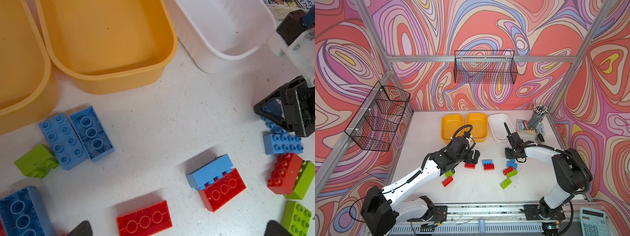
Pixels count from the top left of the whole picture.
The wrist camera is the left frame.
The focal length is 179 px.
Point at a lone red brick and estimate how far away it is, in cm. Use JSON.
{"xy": [144, 223], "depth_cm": 22.4}
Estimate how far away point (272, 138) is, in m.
0.308
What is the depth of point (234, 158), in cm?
30.2
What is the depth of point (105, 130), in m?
0.261
